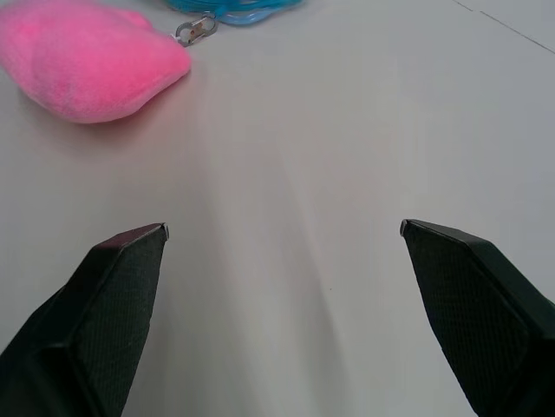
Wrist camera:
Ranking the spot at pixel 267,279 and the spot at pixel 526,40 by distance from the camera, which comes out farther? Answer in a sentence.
As for the spot at pixel 267,279 and the spot at pixel 526,40, the farther away is the spot at pixel 526,40.
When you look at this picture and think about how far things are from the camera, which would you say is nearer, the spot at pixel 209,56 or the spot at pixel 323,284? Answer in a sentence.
In the comparison between the spot at pixel 209,56 and the spot at pixel 323,284, the closer to the camera is the spot at pixel 323,284.
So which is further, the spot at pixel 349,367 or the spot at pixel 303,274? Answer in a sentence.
For the spot at pixel 349,367 versus the spot at pixel 303,274, the deeper object is the spot at pixel 303,274.
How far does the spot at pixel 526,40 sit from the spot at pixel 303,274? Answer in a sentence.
Measured point to point, the spot at pixel 303,274 and the spot at pixel 526,40 are 268 millimetres apart.
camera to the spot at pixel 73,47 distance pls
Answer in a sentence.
In camera coordinates, the spot at pixel 73,47 has a depth of 172 millimetres.
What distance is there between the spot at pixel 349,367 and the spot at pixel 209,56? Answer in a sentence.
Taking depth into account, the spot at pixel 349,367 and the spot at pixel 209,56 are 229 millimetres apart.
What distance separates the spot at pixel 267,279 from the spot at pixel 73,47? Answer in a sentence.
Between the spot at pixel 267,279 and the spot at pixel 73,47, the distance is 154 millimetres.
